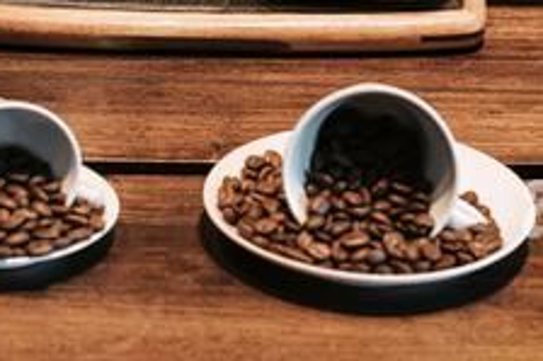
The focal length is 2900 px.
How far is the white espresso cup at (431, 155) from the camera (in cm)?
136.3
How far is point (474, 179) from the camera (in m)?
1.380
